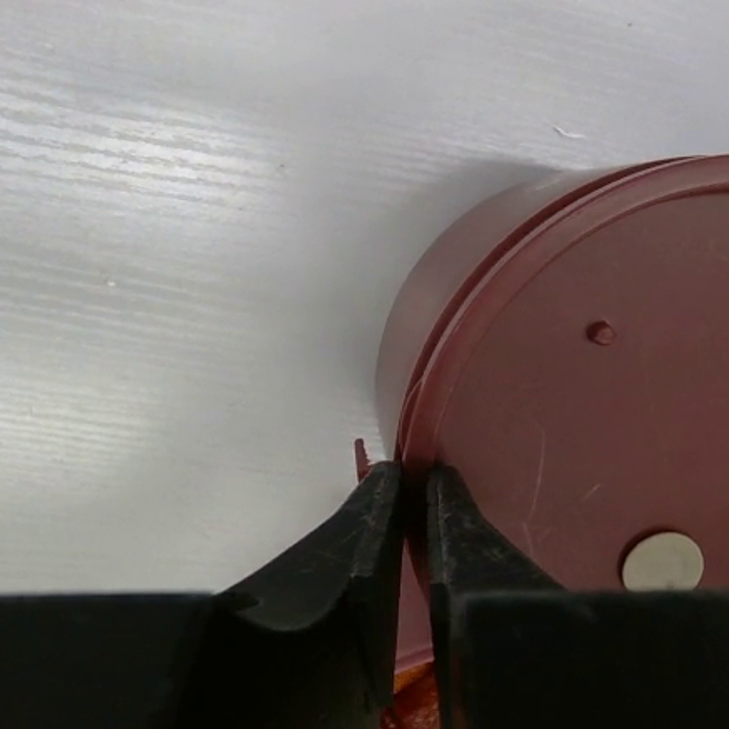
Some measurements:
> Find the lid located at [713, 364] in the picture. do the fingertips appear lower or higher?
Lower
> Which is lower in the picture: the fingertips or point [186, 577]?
Point [186, 577]
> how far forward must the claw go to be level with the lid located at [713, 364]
1.9 centimetres
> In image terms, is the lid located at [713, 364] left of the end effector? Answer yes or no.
No
